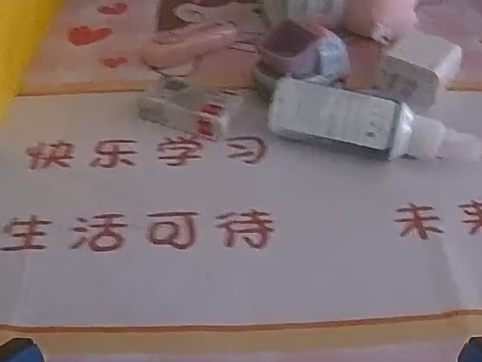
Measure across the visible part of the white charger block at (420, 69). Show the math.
Real size ≈ 4.7 cm
Edge pixels: (382, 54), (449, 82)
Size in pixels = √((449 - 382)² + (82 - 54)²) = 73 px
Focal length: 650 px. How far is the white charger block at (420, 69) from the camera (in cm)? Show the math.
Distance from the camera = focal length · real size / size in pixels = 650 · 4.7 / 73 = 41.8 cm
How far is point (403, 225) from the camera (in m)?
0.319
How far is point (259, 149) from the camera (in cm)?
36.3
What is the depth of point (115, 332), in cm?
26.5
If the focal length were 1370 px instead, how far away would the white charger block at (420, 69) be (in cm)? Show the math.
Distance from the camera = focal length · real size / size in pixels = 1370 · 4.7 / 73 = 88.2 cm
